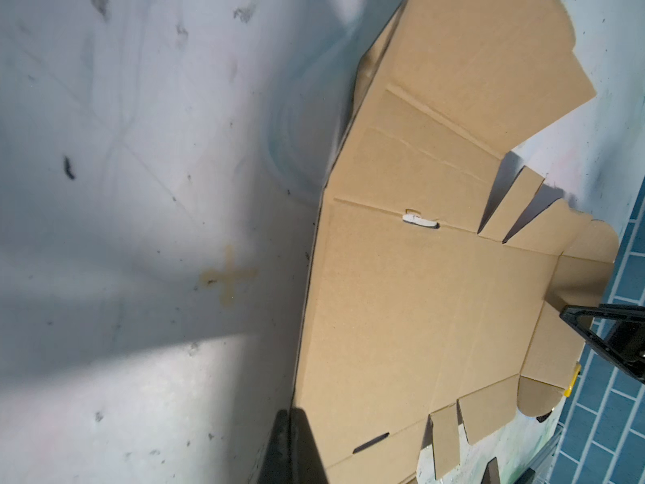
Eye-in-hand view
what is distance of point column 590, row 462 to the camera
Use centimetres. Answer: Roughly 69.0 cm.
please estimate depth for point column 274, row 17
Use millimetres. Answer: It's 101 mm away.
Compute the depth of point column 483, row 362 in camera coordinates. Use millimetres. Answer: The depth is 271 mm.
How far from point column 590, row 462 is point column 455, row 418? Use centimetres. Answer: Roughly 75.2 cm in a straight line.
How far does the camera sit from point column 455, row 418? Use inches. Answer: I'd estimate 10.0 in.
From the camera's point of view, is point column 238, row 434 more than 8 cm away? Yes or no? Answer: Yes.
